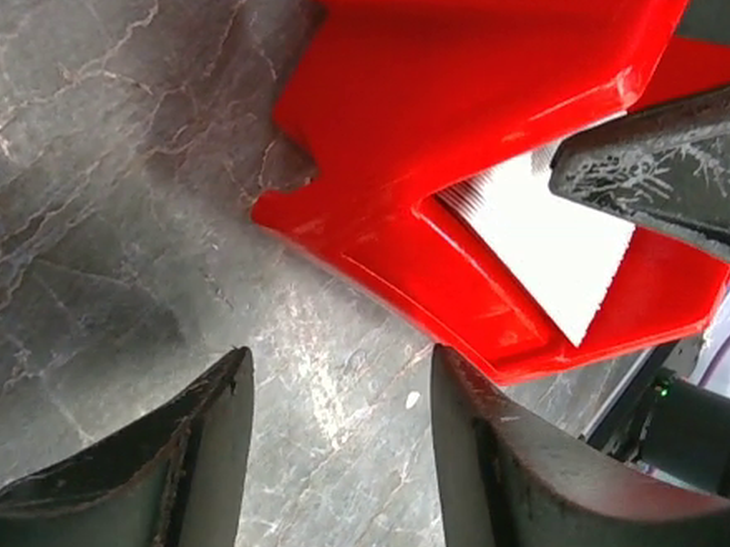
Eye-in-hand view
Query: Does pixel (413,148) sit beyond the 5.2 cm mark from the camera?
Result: yep
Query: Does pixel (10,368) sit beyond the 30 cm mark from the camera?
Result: nope
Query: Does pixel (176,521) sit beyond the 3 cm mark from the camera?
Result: yep
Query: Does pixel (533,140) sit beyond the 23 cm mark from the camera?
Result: nope
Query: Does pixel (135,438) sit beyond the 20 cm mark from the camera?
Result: nope
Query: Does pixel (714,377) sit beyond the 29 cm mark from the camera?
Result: yep
